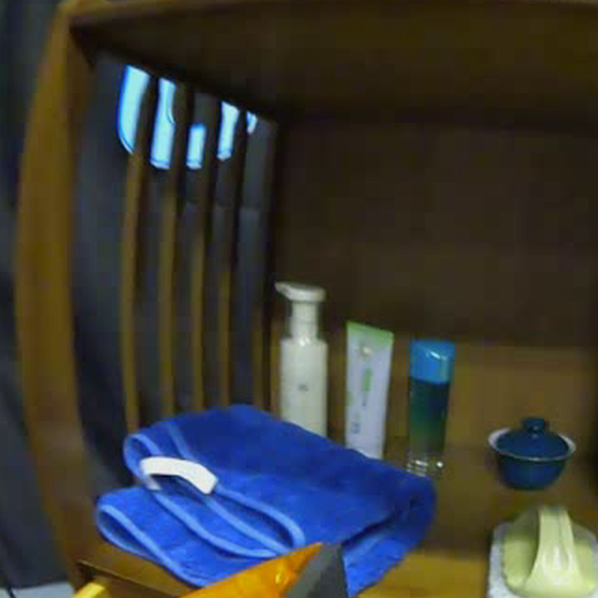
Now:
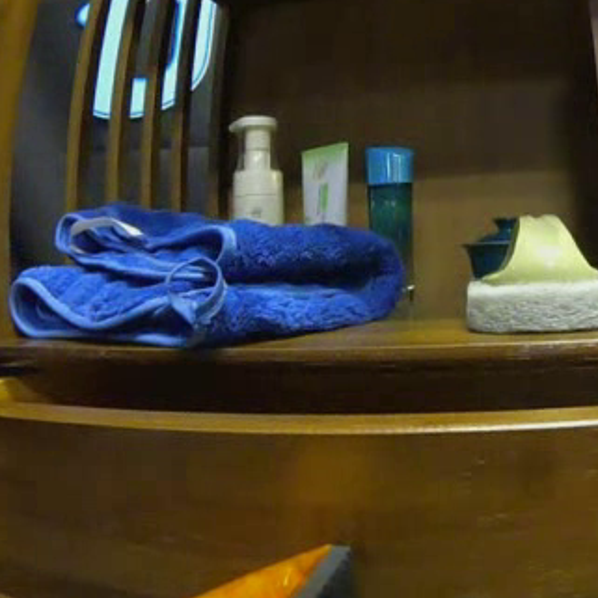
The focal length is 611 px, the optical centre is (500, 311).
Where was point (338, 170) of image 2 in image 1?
[382, 357]
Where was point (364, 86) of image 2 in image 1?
[415, 234]
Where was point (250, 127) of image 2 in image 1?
[298, 300]
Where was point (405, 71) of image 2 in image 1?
[457, 226]
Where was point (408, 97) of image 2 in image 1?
[458, 252]
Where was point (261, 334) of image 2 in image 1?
out of view
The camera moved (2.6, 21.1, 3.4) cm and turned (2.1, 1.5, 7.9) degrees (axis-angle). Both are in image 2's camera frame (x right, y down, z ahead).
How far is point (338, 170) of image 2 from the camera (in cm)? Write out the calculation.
In image 1: (382, 357)
Lens distortion: too large to triangulate
Depth ≈ 48.5 cm
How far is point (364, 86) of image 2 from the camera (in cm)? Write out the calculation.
In image 1: (415, 234)
Lens distortion: too large to triangulate
Depth ≈ 56.9 cm
